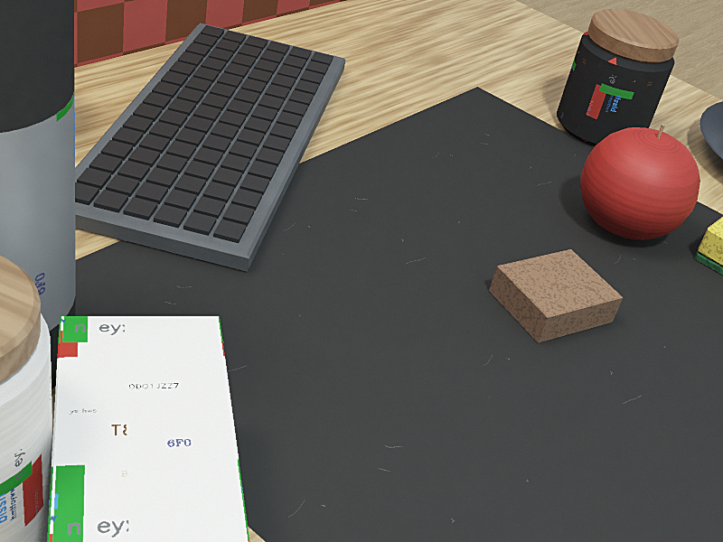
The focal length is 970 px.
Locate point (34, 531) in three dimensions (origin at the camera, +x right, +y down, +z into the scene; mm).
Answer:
(-129, 103, 383)

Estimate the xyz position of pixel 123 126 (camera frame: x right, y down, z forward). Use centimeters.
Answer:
(-16.4, -10.0, 67.0)

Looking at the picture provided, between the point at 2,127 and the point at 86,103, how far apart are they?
346mm

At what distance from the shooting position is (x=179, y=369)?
0.412 metres

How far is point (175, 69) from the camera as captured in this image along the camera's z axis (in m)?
0.747

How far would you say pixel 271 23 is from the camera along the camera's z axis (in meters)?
0.887

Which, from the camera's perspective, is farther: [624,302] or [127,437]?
[624,302]

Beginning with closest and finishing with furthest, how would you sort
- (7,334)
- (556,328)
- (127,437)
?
(7,334)
(127,437)
(556,328)

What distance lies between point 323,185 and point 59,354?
310 millimetres

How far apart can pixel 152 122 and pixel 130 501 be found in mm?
382

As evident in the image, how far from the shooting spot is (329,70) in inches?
31.41

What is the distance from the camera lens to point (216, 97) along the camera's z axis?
28.49 inches

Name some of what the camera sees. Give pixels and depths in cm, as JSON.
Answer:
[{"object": "jar", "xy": [616, 75], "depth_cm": 76.0}, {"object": "box", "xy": [555, 294], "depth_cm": 59.2}, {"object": "keyboard", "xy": [207, 147], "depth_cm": 66.8}]

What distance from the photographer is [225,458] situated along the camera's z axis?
37.8cm

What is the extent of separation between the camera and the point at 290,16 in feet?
2.971

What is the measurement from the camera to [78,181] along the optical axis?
1.998 ft

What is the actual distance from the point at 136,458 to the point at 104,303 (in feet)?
0.636

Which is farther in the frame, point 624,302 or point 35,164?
point 624,302
